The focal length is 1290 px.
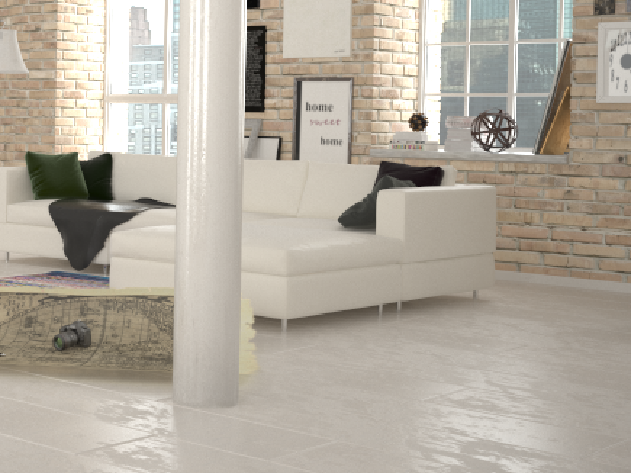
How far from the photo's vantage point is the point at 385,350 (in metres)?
6.13

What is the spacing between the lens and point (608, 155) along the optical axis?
885 centimetres

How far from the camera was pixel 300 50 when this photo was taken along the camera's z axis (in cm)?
1000

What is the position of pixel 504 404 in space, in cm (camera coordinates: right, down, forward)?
(66, 61, 510)

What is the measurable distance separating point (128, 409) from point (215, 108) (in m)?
1.10

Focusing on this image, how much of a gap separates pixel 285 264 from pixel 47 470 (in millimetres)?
2779

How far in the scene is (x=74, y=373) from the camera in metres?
5.15

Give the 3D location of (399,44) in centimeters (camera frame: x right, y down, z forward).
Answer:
(61, -144, 1000)

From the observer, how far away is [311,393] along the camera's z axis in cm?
505

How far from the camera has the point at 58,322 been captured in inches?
234

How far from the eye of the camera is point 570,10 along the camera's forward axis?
31.7 ft

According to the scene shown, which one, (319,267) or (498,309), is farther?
(498,309)

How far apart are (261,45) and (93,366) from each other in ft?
17.8

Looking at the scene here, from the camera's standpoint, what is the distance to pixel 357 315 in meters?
7.20

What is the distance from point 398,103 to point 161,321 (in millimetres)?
4462

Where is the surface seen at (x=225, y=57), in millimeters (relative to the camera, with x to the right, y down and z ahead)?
(-309, -630, 4592)

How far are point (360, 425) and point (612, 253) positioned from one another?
4.65 meters

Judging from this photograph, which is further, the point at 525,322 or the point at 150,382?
the point at 525,322

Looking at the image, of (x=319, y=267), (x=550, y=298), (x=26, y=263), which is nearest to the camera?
(x=319, y=267)

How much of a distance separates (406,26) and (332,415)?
584 cm

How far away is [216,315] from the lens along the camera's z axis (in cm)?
466

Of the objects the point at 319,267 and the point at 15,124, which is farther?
the point at 15,124

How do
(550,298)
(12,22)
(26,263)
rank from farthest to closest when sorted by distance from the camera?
(12,22)
(26,263)
(550,298)
